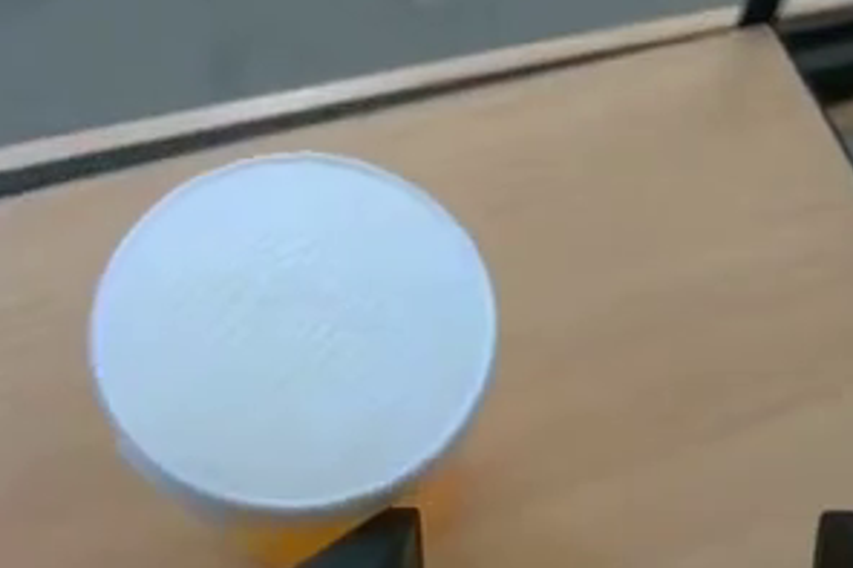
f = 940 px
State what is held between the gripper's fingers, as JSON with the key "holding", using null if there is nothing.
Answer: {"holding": null}
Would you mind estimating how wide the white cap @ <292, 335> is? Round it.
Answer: 0.05 m
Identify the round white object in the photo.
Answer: It is a white cap on an orange container, which looks like a pill bottle.
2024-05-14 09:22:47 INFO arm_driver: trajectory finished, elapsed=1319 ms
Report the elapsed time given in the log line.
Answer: The elapsed time was 1319 ms.
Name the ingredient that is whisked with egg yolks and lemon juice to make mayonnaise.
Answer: Oil
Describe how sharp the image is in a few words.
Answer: Blurry and low in detail
